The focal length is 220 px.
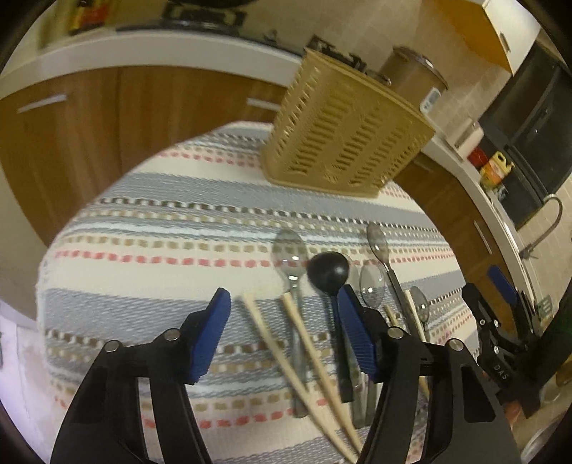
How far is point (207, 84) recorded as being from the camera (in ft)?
0.888

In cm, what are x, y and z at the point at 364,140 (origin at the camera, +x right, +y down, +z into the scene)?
(8.4, -10.3, 20.7)

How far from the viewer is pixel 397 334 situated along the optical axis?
7.2 centimetres

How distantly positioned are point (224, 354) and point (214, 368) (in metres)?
0.013

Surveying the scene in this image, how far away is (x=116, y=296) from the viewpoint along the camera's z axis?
4.80 inches

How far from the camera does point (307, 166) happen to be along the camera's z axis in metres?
0.233

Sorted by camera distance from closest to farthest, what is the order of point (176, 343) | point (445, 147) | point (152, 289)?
point (176, 343) < point (152, 289) < point (445, 147)

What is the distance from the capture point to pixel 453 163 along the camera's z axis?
58.2cm

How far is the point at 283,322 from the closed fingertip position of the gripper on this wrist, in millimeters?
49

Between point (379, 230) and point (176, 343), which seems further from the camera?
point (379, 230)

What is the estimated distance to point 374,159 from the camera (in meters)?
0.240

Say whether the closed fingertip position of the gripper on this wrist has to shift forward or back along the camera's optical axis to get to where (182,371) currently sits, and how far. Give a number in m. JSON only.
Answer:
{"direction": "back", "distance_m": 0.072}

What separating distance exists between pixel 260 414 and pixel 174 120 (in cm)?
42.3

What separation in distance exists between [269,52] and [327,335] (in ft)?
1.216

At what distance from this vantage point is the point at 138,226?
0.158 m

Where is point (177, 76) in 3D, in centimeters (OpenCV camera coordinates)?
(-16.7, -24.7, 24.0)

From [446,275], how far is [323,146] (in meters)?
0.300

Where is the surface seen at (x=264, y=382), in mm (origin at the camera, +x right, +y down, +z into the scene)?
(-16, 106, 134)

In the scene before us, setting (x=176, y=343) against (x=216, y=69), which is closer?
(x=176, y=343)

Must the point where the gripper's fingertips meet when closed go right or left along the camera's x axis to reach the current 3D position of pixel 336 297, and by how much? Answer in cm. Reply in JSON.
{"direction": "right", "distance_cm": 4.8}

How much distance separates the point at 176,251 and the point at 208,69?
0.273 m

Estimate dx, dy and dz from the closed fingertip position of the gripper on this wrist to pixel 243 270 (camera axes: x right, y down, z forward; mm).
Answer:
(-35, -7, 47)

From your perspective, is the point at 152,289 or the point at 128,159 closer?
the point at 152,289

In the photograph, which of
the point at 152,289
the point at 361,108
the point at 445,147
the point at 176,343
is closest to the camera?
the point at 176,343

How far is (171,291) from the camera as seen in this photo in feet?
0.474

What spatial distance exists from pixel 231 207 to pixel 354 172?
152mm

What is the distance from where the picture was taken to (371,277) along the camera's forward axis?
0.750 feet
